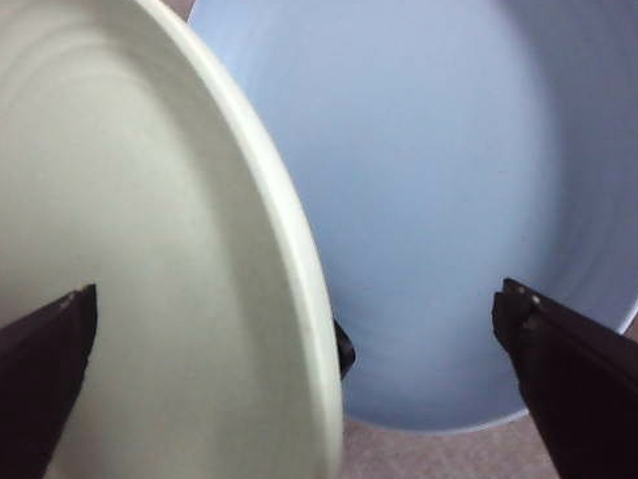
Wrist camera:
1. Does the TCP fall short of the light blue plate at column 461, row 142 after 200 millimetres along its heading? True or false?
False.
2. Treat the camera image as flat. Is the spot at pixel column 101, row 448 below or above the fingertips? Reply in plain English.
The spot at pixel column 101, row 448 appears below the fingertips in the camera image.
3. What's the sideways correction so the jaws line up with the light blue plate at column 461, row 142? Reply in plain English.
Taken left-right from the claw, the light blue plate at column 461, row 142 is located 5.6 centimetres to the right.
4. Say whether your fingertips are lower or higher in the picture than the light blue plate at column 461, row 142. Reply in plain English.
In the picture, the fingertips appear lower than the light blue plate at column 461, row 142.
